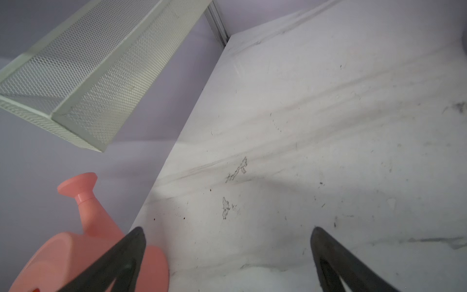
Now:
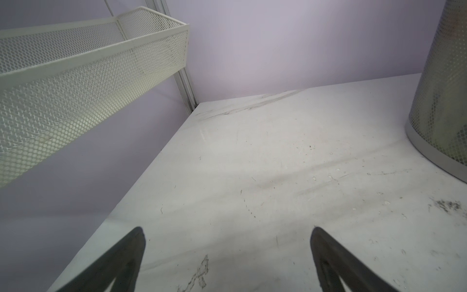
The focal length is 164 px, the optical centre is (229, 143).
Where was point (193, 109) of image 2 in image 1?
[225, 43]
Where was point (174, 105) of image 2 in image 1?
[207, 43]
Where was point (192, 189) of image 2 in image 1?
[231, 117]
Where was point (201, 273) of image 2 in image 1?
[242, 166]
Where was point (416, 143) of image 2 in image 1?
out of view
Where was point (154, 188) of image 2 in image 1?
[203, 118]
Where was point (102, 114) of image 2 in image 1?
[161, 63]
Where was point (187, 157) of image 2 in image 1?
[225, 92]
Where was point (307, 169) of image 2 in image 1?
[333, 89]
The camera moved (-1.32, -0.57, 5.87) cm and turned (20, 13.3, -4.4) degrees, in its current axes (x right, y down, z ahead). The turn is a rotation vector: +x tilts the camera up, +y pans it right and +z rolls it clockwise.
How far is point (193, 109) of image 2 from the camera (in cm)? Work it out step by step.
In image 1: (225, 43)
Lens distortion: small, but non-square pixels can throw off triangulation
Depth ≈ 55.2 cm
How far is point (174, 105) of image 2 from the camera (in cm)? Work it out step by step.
In image 1: (207, 43)
Lens distortion: small, but non-square pixels can throw off triangulation
Depth ≈ 47.1 cm
